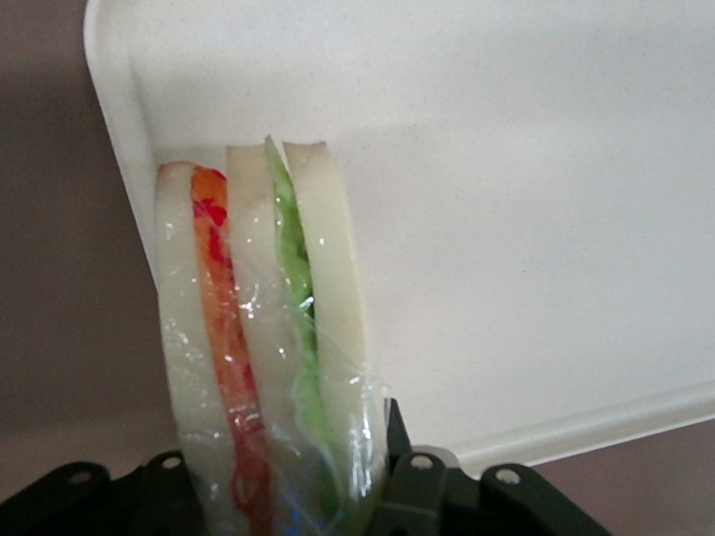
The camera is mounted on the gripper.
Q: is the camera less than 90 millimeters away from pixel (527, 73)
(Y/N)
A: N
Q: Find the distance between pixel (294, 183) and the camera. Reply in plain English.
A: The camera is 133 millimeters from pixel (294, 183).
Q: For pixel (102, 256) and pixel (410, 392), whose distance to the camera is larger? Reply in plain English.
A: I think pixel (410, 392).
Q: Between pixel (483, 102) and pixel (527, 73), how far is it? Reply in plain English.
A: Best guess: 21 millimeters.
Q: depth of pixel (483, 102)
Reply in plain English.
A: 196 millimeters.
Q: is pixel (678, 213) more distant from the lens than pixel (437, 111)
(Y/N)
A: Y
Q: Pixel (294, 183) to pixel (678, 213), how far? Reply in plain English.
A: Just about 209 millimeters.
